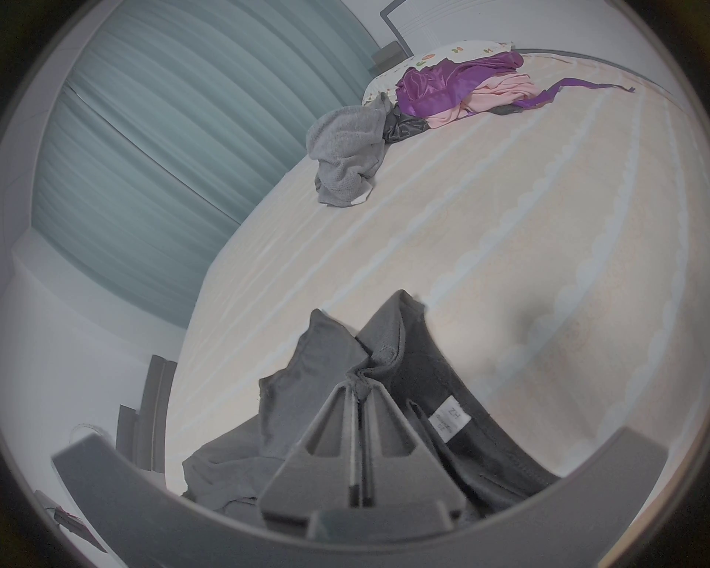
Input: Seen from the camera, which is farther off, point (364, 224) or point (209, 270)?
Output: Point (209, 270).
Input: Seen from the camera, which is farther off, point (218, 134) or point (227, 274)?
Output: Point (218, 134).
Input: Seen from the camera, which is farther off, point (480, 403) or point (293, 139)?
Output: Point (293, 139).
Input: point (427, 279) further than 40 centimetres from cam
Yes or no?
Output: No.
